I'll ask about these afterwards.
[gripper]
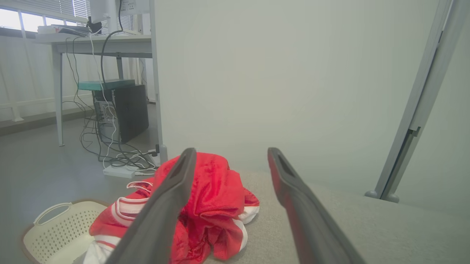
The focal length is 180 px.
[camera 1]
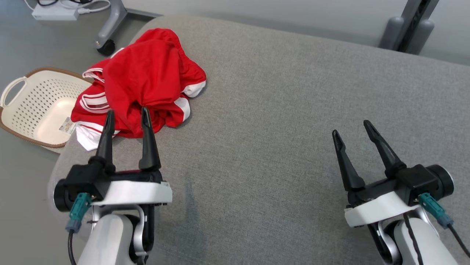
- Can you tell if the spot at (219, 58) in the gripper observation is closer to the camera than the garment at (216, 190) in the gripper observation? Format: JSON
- {"value": false}
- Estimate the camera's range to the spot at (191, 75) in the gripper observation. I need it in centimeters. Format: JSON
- {"value_cm": 74.0}
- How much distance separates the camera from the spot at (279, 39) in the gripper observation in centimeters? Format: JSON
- {"value_cm": 60.5}
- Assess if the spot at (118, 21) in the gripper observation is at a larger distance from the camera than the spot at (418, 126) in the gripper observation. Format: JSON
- {"value": true}
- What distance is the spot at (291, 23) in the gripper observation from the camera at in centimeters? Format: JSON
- {"value_cm": 57.9}
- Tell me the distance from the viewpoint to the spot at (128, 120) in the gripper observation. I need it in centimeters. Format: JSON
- {"value_cm": 150.0}
